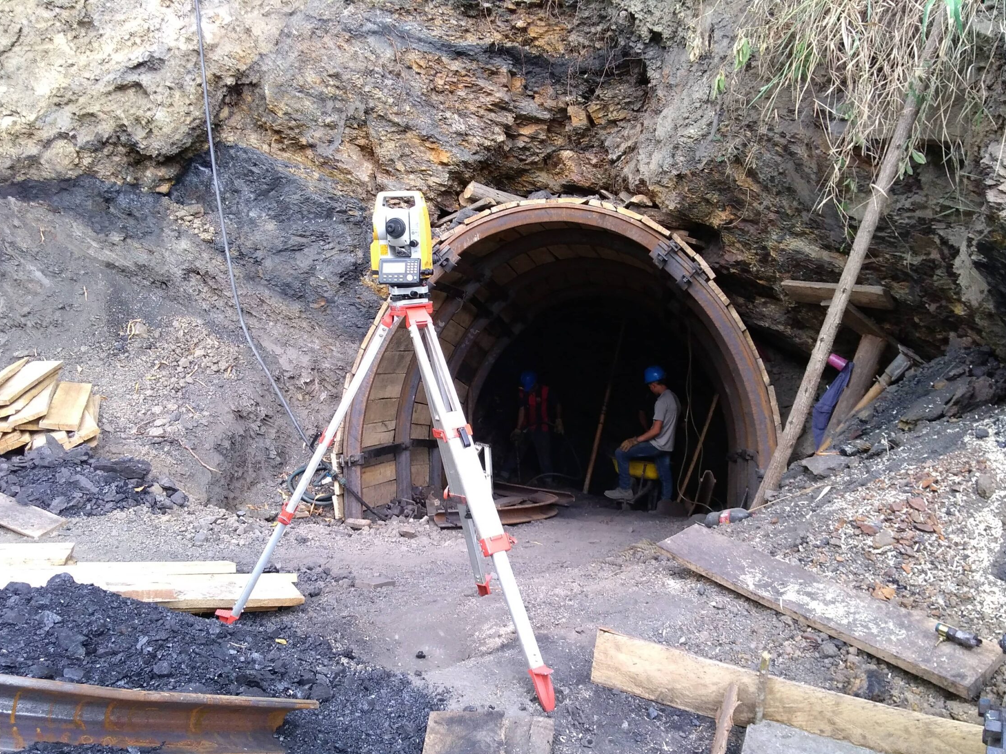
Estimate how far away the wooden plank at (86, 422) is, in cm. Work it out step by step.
Endpoints: (100, 396), (66, 449)
True size ≈ 46.3 cm
Size in the image = √((100 − 66)² + (449 − 396)²) = 63 px
Focal length ≈ 750 px
Depth = focal length × true size ÷ size in the image = 750 × 46.3 ÷ 63 = 551.2 cm
